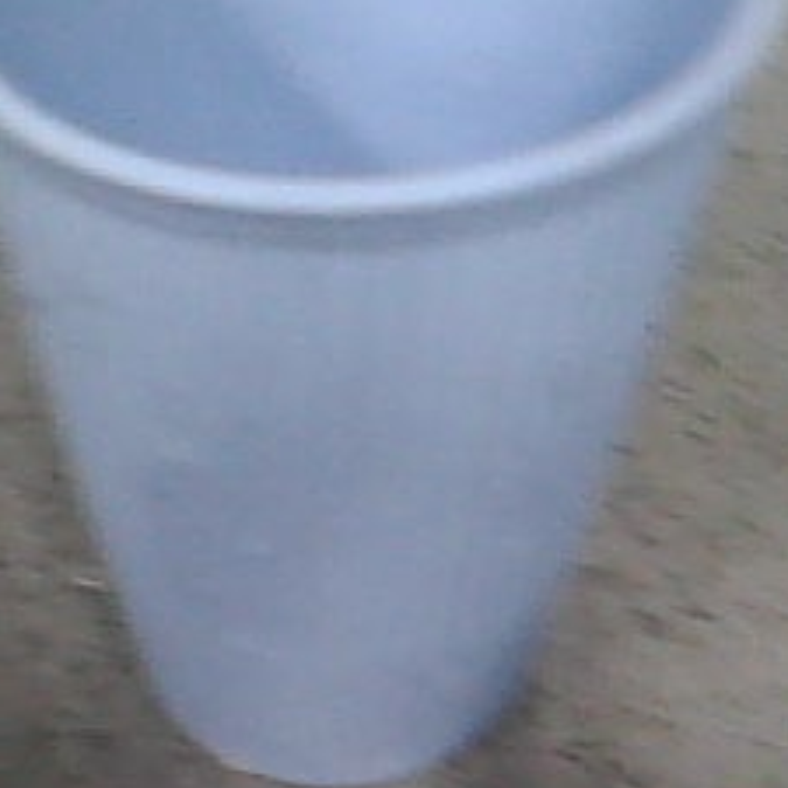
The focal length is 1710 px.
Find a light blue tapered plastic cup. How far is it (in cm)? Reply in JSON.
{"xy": [348, 260], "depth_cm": 14.3}
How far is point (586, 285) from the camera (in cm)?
15.5
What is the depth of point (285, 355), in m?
0.154
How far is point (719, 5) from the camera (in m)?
0.165
